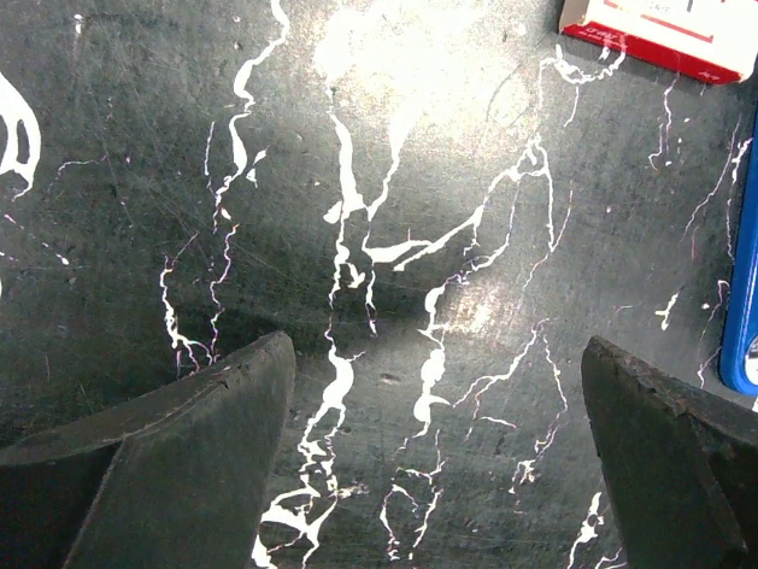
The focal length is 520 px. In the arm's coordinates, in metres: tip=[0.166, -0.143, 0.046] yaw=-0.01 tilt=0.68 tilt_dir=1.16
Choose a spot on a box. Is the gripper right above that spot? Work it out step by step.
Box: at (692, 31)
Going straight down, the gripper lands at: (406, 312)
Error right in the image ≈ 0.090 m
Error up in the image ≈ 0.091 m
Image right, in the arm's axes = (cos(yaw), sin(yaw)) = (cos(-0.01), sin(-0.01)) = (1.000, -0.010)
Image up, in the arm's axes = (-sin(yaw), cos(yaw)) = (0.010, 1.000)
Move = error right × image right + error up × image up = 0.090 × (1.000, -0.010) + 0.091 × (0.010, 1.000) = (0.091, 0.090) m
Target = tip + move = (0.166, -0.143) + (0.091, 0.090) = (0.257, -0.053) m
Length of the move = √(0.091² + 0.090²) = 0.128 m
Lined up (within 0.02 m)? 0.128 ≥ 0.02, so no
